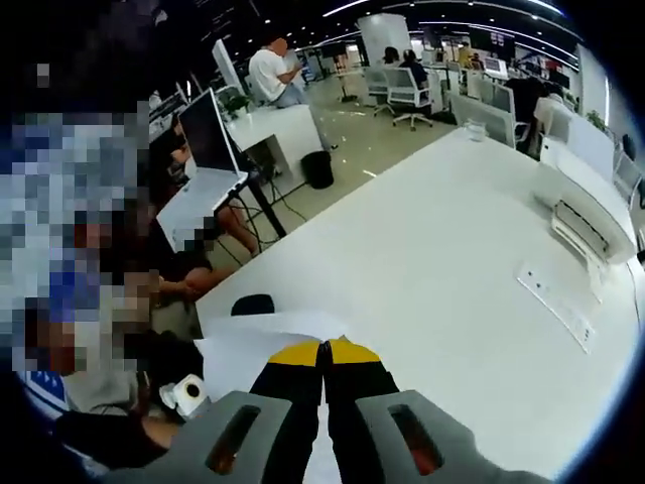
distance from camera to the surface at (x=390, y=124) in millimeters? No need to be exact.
Estimated at 2704 mm.
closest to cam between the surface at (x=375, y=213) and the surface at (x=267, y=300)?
Going with the surface at (x=267, y=300).
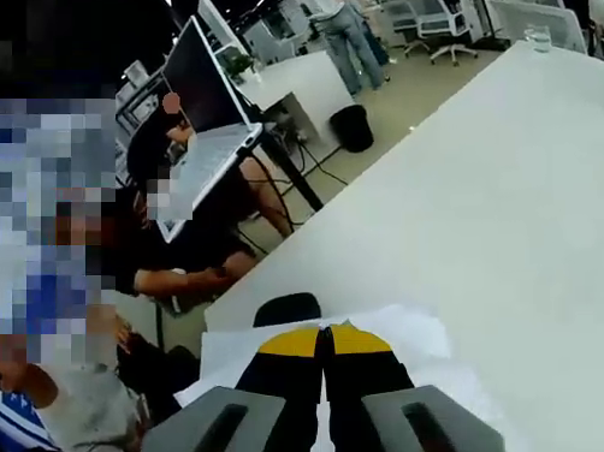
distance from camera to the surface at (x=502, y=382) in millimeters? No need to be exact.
Estimated at 140 mm.
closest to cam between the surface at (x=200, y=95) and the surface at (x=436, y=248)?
Going with the surface at (x=436, y=248).
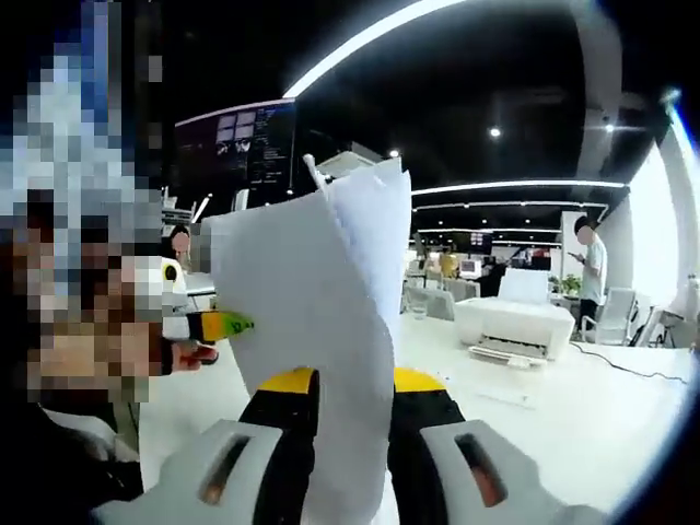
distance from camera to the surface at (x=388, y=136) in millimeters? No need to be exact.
Estimated at 2890 mm.
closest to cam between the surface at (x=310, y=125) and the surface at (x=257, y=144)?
Going with the surface at (x=257, y=144).
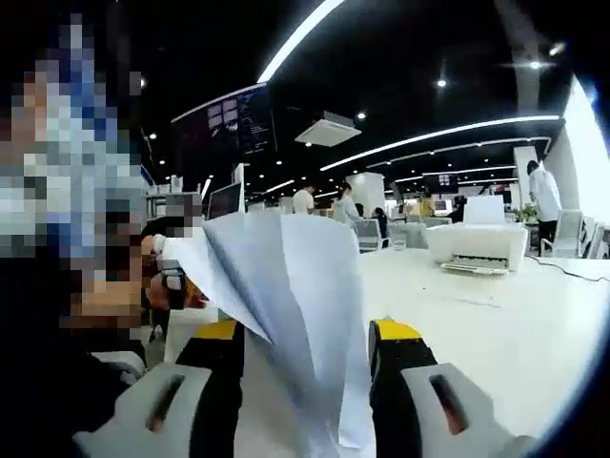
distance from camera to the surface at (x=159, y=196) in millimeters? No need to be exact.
Estimated at 3860 mm.
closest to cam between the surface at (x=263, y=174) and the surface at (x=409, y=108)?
Going with the surface at (x=409, y=108).
